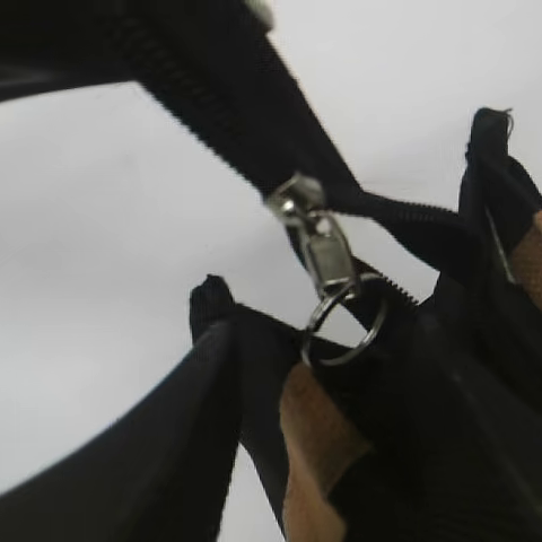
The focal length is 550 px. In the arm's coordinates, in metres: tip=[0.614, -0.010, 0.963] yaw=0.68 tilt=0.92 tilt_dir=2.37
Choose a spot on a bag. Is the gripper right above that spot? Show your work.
Bag: pixel (509, 407)
Going straight down, the gripper lands at: (324, 366)
Gap right in the picture ≈ 0.032 m
Gap up in the picture ≈ -0.016 m
Picture right, in the arm's axes = (cos(yaw), sin(yaw)) = (cos(0.68), sin(0.68)) = (0.778, 0.629)
Picture up, in the arm's axes = (-sin(yaw), cos(yaw)) = (-0.629, 0.778)
Move = gap right × picture right + gap up × picture up = 0.032 × (0.778, 0.629) + (-0.016) × (-0.629, 0.778) = (0.035, 0.008) m
Goal = tip + move = (0.614, -0.010) + (0.035, 0.008) = (0.649, -0.002) m
Distance to move = √(0.035² + 0.008²) = 0.036 m
Lined up (within 0.02 m)? 0.036 ≥ 0.02, so no
